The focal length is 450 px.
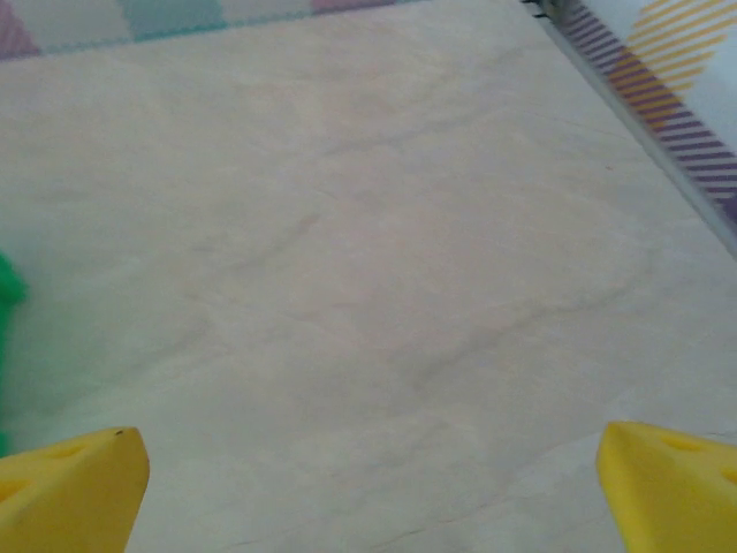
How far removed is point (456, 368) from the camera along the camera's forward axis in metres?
0.233

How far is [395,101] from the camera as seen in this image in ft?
1.160

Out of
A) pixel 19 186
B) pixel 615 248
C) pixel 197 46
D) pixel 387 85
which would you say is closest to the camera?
pixel 615 248

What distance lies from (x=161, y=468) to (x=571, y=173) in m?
0.303

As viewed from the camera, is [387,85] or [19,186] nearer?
[19,186]

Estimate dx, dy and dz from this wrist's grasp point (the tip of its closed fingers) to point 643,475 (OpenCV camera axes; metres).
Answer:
(0.048, 0.000, -0.014)

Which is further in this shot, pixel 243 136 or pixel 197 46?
pixel 197 46

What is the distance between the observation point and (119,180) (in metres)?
0.311

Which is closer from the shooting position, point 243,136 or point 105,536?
point 105,536

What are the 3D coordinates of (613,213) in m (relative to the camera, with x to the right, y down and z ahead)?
(0.161, -0.041, 0.289)

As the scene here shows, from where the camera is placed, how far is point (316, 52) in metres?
0.393

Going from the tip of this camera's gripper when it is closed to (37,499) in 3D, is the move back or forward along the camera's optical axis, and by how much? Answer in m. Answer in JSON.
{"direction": "back", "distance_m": 0.028}

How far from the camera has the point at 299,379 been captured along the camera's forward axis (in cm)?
23.0

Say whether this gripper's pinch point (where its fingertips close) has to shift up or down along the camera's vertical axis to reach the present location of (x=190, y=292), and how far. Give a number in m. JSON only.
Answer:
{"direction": "up", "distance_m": 0.027}

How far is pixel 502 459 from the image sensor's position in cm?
20.8

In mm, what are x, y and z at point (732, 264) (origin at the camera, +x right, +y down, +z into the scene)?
(220, -8, 267)

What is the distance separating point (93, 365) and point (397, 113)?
10.40 inches

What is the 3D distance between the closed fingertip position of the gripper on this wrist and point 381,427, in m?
0.129

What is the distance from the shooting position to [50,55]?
0.399 meters

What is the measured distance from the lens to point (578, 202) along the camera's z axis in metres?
0.294

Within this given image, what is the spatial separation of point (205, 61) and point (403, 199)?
230 millimetres

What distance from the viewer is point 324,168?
31.4 cm

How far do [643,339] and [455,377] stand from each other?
10.5cm

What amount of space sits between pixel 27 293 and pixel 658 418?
0.347 m

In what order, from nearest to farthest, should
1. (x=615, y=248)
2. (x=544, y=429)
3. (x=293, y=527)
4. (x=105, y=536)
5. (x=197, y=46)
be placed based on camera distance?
(x=105, y=536), (x=293, y=527), (x=544, y=429), (x=615, y=248), (x=197, y=46)

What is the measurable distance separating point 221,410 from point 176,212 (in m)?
0.139

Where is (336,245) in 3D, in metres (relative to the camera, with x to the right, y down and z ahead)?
(-0.016, -0.020, 0.276)
